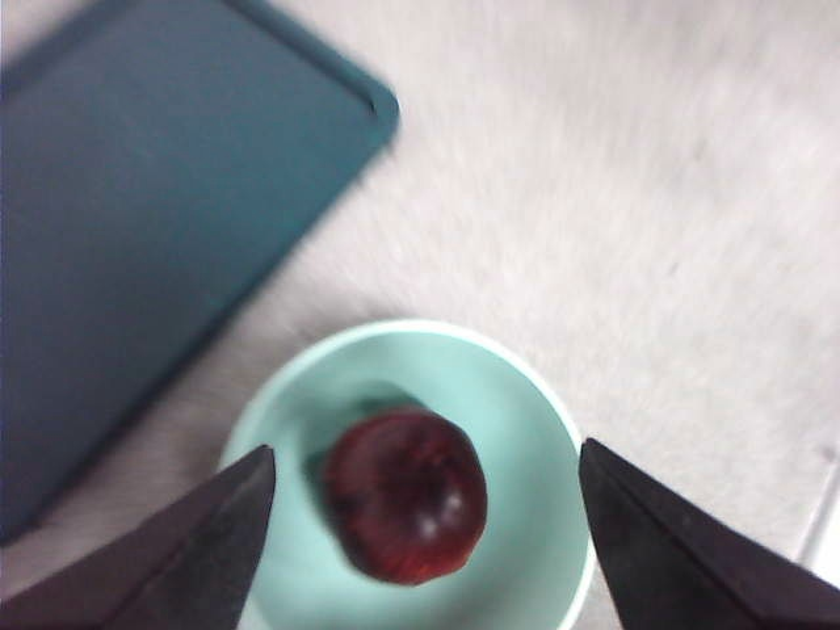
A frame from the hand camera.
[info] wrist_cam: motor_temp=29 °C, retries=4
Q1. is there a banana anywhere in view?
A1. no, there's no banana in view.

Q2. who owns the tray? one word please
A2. unknown

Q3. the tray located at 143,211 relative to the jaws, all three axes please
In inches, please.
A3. 5.1 inches left, 0.8 inches up and 6.4 inches forward in the hand's frame.

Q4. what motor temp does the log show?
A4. the log shows a motor temp of 29 °c.

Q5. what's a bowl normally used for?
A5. it's normally used for holding or serving food.

